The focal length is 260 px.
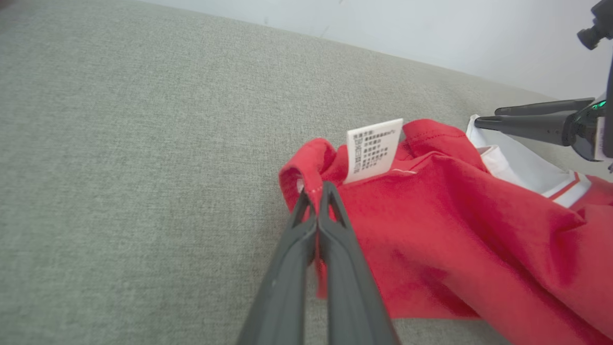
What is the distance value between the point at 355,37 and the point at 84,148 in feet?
1.494

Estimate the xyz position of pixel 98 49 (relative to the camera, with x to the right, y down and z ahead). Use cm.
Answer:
(-15.0, -8.9, 17.8)

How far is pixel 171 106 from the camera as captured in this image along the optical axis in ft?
0.527

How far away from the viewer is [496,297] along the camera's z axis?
122 millimetres

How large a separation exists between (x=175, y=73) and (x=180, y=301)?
15.0cm

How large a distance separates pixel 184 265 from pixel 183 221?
21 mm

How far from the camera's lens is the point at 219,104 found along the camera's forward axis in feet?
0.565

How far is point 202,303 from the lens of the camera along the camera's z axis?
0.109 meters

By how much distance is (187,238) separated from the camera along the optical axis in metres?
0.120

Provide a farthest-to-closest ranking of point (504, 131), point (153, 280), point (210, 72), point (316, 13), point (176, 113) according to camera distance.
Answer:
point (316, 13)
point (504, 131)
point (210, 72)
point (176, 113)
point (153, 280)

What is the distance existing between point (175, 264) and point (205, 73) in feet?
0.450

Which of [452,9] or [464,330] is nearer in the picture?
[464,330]

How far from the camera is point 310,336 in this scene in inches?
4.49

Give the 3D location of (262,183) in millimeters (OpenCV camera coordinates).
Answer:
(-25, 6, 145)

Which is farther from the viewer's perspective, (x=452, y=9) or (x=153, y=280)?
(x=452, y=9)

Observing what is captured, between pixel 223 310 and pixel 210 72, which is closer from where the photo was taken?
pixel 223 310

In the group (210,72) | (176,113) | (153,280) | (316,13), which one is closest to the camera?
(153,280)

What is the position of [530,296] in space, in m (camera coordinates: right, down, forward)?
(0.115, 0.064, 0.125)

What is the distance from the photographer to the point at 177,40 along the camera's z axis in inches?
8.21

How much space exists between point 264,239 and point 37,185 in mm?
109

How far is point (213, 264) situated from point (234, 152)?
64 mm

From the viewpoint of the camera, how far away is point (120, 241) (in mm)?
113

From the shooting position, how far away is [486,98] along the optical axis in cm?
31.2
